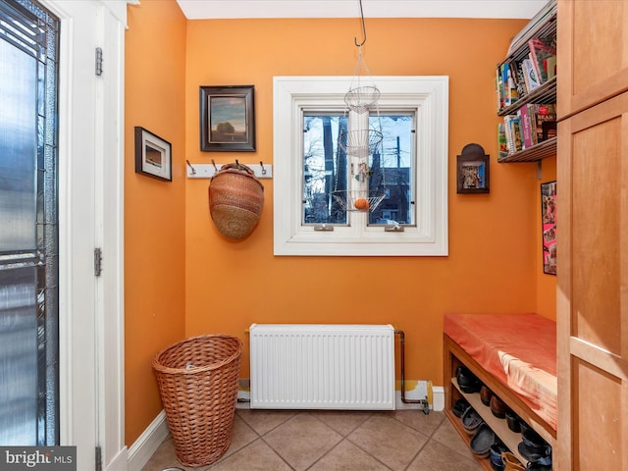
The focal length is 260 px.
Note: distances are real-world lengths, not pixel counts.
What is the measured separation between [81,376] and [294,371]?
3.50 ft

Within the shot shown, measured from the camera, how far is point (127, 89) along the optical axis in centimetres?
130

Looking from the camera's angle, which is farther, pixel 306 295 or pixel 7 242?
pixel 306 295

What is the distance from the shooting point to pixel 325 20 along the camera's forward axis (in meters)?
1.84

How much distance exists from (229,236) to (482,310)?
1.81 meters

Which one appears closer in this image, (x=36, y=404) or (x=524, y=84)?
(x=36, y=404)

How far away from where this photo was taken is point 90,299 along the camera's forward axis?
1122 millimetres

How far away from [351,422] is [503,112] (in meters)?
2.25

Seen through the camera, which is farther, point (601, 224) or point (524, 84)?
point (524, 84)

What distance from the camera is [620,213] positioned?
2.33 feet

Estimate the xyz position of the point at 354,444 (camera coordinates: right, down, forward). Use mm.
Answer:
(231, 1182, 1489)

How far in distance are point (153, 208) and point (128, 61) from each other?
0.74 m

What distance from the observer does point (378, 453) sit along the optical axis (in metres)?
1.42

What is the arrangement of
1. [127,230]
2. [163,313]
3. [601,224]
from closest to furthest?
1. [601,224]
2. [127,230]
3. [163,313]

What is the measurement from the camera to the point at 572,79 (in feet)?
2.76

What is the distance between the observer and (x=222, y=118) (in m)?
1.85

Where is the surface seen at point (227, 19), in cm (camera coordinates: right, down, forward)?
(-61, -153, 186)

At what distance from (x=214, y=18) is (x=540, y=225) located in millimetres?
2695

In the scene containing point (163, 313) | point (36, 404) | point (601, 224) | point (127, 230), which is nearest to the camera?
point (601, 224)

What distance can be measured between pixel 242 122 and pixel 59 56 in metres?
0.96

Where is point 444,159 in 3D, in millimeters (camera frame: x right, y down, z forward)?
(912, -529, 1828)

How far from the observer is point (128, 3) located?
1.31m

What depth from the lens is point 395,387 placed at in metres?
1.82
